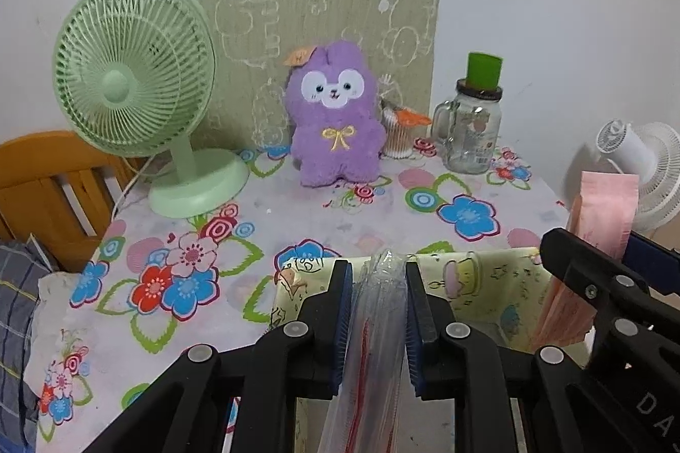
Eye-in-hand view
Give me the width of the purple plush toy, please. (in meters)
0.120 m.

